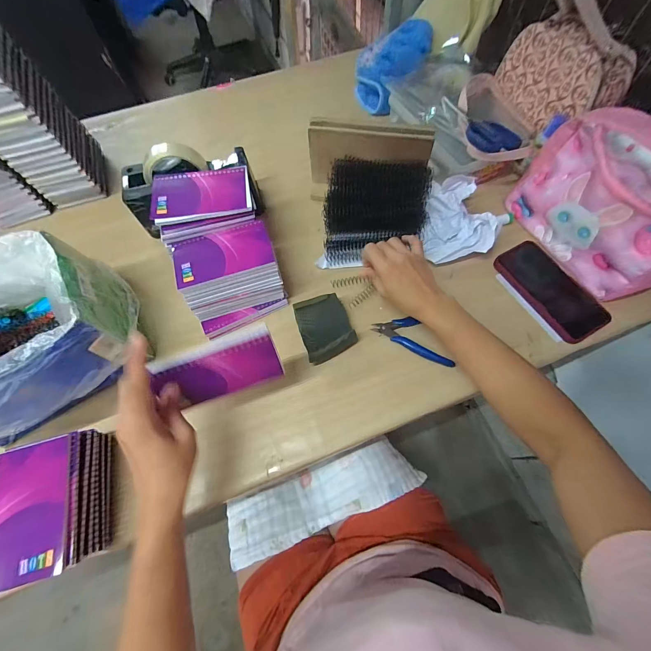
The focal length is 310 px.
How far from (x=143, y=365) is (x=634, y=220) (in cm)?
58.6

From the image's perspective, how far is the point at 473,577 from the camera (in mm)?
422

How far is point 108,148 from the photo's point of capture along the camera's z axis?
0.660 m

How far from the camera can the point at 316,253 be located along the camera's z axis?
20.97 inches

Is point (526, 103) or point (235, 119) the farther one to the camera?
point (235, 119)

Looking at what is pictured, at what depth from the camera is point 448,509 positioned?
1198mm

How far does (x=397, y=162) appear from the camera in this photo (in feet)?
1.711

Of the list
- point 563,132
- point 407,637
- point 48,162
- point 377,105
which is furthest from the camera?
point 377,105

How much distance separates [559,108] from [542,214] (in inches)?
7.21

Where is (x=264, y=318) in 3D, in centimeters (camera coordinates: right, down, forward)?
(-9.1, -1.1, 47.3)

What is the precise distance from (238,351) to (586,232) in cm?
50.7

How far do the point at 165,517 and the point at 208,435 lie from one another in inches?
5.41

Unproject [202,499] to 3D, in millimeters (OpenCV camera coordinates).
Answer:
(-150, 213, 384)

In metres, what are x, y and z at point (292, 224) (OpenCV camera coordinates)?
(-0.058, -0.180, 0.560)

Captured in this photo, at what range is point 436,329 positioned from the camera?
407 mm

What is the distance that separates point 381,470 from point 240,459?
0.248m

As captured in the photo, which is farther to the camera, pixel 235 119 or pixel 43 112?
pixel 235 119

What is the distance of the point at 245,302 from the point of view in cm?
46.2

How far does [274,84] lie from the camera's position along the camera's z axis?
732 millimetres

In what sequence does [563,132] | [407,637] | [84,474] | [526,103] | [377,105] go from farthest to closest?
[377,105] → [526,103] → [563,132] → [84,474] → [407,637]

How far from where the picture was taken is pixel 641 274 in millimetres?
420

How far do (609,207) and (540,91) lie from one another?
0.279m

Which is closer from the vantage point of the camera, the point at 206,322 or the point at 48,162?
the point at 206,322
